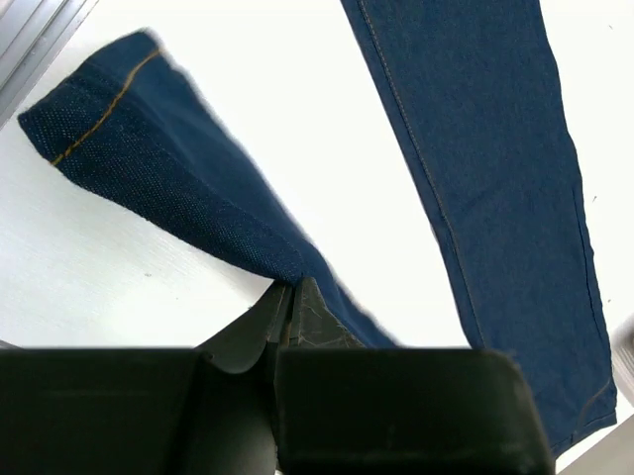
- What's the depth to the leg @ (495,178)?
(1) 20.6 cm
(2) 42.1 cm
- (2) 42.1 cm
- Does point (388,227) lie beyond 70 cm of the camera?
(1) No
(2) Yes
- (1) No
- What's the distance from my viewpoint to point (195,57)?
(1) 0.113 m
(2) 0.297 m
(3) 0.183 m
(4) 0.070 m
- (2) 0.297 m
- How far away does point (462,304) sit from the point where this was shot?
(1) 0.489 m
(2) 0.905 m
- (1) 0.489 m
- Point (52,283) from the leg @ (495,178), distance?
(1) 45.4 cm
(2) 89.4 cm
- (1) 45.4 cm
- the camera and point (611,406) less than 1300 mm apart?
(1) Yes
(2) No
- (1) Yes
